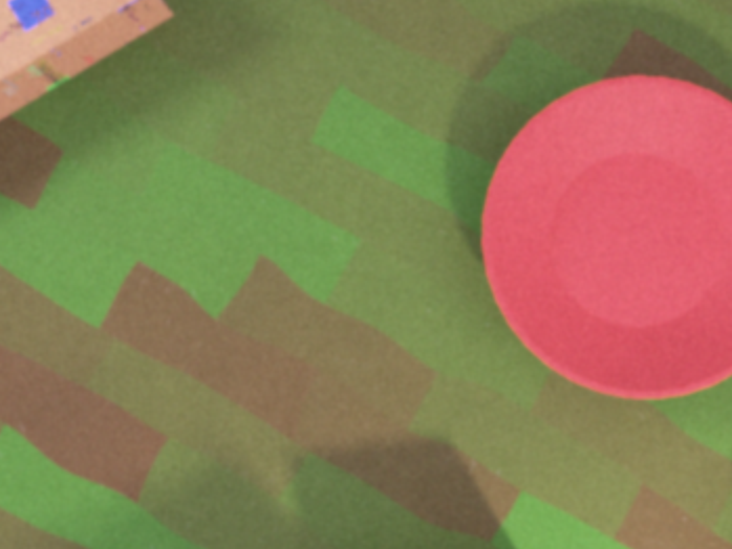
Depth of the plate @ (644,237) from the viewer? Answer: 48.6 cm
Guess how far the point at (672,137) is from the lens. Answer: 48.3 cm
Please compute the straight-line distance between the point at (672,137) and the plate @ (644,237). Answer: 5.2 cm
How far does the point at (252,359) lie from the point of view of this shot? Answer: 50.3 cm
How far from the camera would you say the point at (647,112) is? Answer: 47.9 cm
